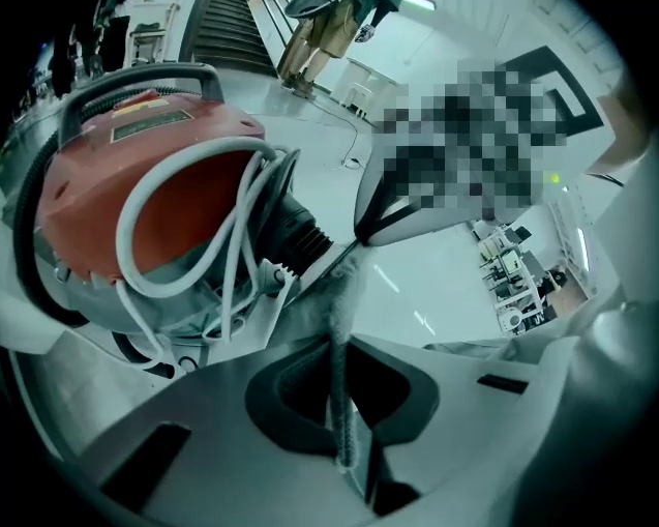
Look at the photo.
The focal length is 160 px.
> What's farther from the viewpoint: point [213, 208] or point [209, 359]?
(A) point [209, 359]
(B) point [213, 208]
(A)
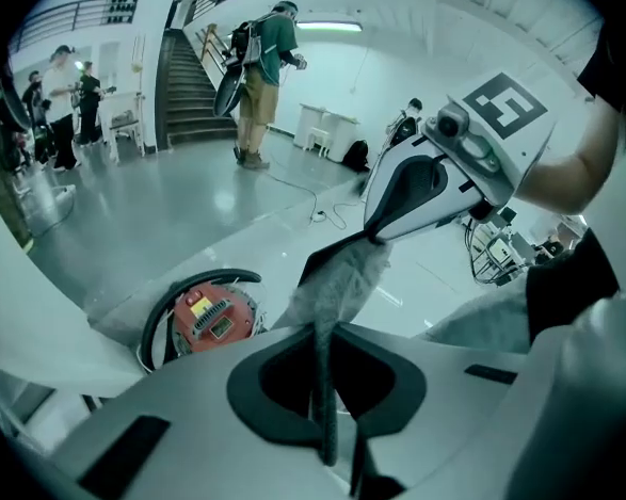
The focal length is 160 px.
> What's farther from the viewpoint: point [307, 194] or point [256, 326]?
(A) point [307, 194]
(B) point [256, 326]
(A)
